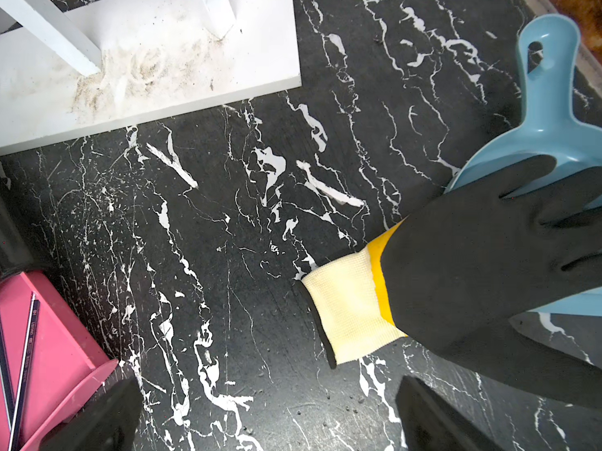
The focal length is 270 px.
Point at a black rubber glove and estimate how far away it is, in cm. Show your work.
Position in the image: (489, 254)
Edges: (469, 368), (504, 168)
Size in pixels = √((504 - 469)² + (368 - 168)²) = 203 px
Physical size ≈ 14.1 cm
Depth = focal length × physical size / size in pixels = 270 × 14.1 / 203 = 18.8 cm
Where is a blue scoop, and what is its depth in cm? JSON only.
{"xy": [582, 147], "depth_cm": 20.1}
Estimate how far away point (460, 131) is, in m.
0.240
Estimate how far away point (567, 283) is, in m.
0.191
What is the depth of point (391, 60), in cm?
26.0
